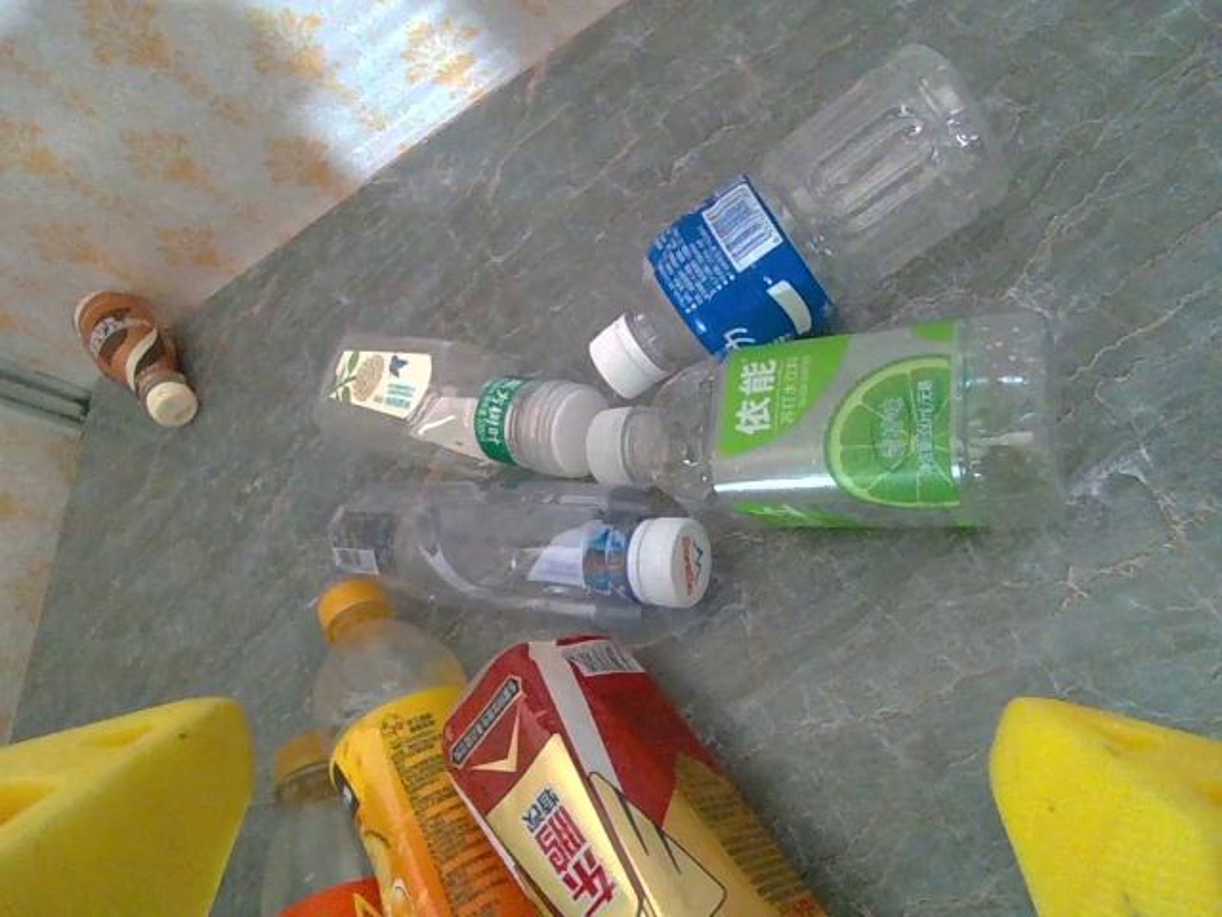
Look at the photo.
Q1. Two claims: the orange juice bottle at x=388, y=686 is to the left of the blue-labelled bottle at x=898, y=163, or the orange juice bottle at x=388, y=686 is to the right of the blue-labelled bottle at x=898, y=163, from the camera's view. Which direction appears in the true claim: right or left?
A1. Left.

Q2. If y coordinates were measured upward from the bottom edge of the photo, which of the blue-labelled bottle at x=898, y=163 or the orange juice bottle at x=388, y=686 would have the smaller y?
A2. The orange juice bottle.

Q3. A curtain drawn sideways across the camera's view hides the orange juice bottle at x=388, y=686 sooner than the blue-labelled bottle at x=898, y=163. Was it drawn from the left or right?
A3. Left.

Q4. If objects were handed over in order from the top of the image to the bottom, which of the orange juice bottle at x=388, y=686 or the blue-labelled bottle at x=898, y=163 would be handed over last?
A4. The orange juice bottle.

